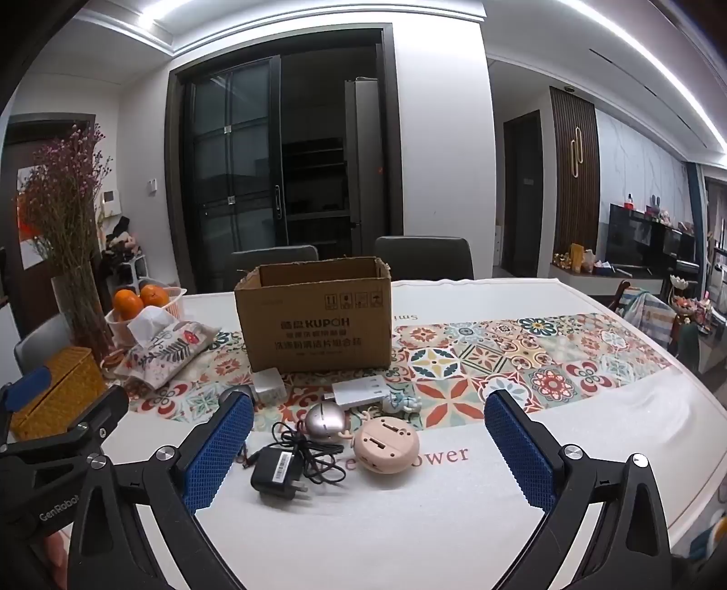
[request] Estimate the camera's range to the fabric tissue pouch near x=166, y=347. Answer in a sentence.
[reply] In camera coordinates, the fabric tissue pouch near x=166, y=347 has a depth of 41.6 cm.
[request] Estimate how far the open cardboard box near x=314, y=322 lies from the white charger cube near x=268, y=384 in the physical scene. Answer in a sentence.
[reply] The actual distance between the white charger cube near x=268, y=384 and the open cardboard box near x=314, y=322 is close to 11.3 cm.
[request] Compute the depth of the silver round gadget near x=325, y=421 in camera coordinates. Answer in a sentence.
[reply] The camera sees the silver round gadget near x=325, y=421 at a depth of 30.7 cm.
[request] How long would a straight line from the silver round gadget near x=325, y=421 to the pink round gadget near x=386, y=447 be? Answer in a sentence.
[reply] The real-world distance between the silver round gadget near x=325, y=421 and the pink round gadget near x=386, y=447 is approximately 8.3 cm.
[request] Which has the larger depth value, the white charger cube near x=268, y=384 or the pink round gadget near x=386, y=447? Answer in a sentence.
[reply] As for the white charger cube near x=268, y=384 and the pink round gadget near x=386, y=447, the farther away is the white charger cube.
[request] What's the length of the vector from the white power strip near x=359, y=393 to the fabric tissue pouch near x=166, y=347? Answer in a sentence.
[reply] distance from the white power strip near x=359, y=393 to the fabric tissue pouch near x=166, y=347 is roughly 36.4 cm
